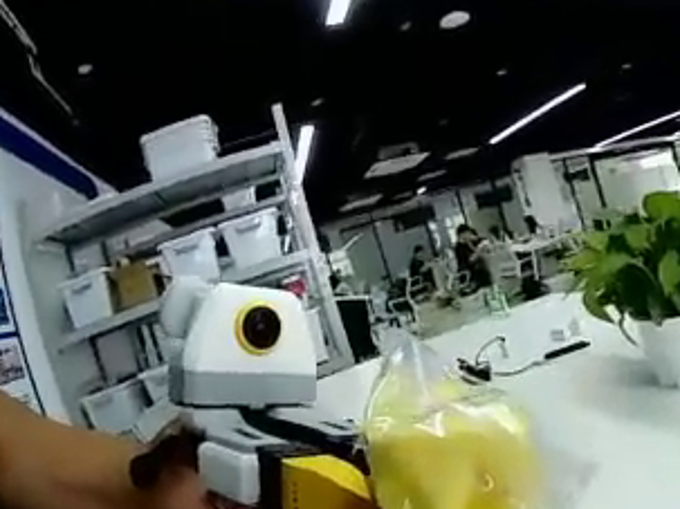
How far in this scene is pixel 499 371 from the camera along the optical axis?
105.4 cm

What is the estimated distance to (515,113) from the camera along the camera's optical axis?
5.261m

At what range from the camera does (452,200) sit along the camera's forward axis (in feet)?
18.941

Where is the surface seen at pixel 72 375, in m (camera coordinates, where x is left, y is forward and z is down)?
(1.496, 2.235, 0.582)

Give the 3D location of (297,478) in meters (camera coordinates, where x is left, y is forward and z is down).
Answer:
(0.018, 0.153, 0.078)

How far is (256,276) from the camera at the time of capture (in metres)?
2.231

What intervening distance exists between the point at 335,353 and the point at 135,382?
1024 mm

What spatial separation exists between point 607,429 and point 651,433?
0.083 metres

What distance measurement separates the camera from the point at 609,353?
2.980 feet

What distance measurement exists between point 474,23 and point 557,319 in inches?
116.95

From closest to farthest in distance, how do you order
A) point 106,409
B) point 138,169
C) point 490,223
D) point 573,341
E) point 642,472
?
point 642,472, point 573,341, point 106,409, point 138,169, point 490,223

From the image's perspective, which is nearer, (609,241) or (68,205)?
(609,241)

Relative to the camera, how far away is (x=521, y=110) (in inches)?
203.70

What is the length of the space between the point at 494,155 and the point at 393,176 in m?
1.320

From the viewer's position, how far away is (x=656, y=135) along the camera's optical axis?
487.8 cm

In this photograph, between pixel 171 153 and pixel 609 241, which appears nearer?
pixel 609 241

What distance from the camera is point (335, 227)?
574.2 centimetres

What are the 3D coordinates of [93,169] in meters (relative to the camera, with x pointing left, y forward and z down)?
(2.039, 3.455, -0.738)

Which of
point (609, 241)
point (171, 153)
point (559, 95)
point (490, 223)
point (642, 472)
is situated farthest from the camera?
point (490, 223)

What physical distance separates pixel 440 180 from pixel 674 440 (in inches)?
217.18

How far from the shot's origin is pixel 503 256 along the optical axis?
17.353 ft

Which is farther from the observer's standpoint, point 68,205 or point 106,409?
point 68,205

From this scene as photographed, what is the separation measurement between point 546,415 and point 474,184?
5347 millimetres
